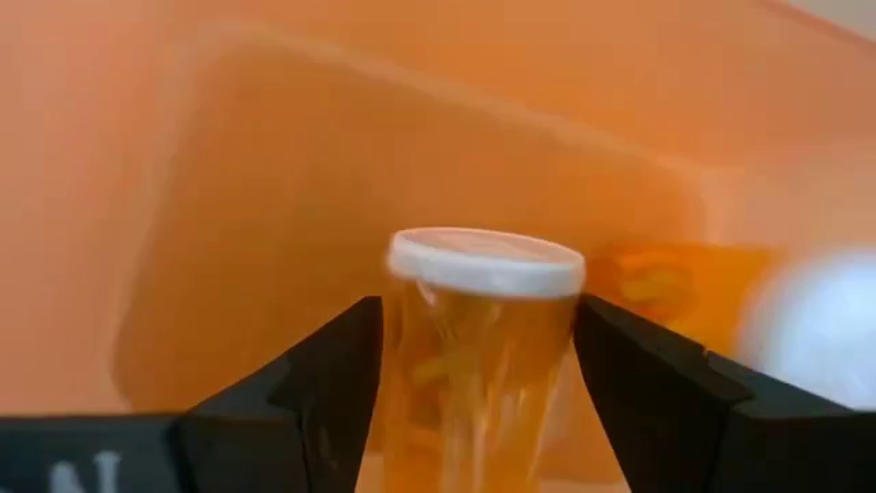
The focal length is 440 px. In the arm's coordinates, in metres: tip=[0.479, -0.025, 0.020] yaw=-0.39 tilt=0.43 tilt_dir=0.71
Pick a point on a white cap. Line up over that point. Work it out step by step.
White cap: at (472, 260)
Going straight down, the gripper lands at: (481, 321)
Offset right in the picture ≈ -0.004 m
Offset up in the picture ≈ 0.016 m
Picture right, in the arm's axes = (cos(yaw), sin(yaw)) = (cos(-0.39), sin(-0.39)) = (0.925, -0.380)
Picture up, in the arm's axes = (-sin(yaw), cos(yaw)) = (0.380, 0.925)
Move = offset right × picture right + offset up × picture up = -0.004 × (0.925, -0.380) + 0.016 × (0.380, 0.925) = (0.002, 0.016) m
Goal = tip + move = (0.479, -0.025) + (0.002, 0.016) = (0.481, -0.009) m
Length of the move = √(0.002² + 0.016²) = 0.016 m
Lined up before moving (within 0.02 m)? 0.016 < 0.02, so yes
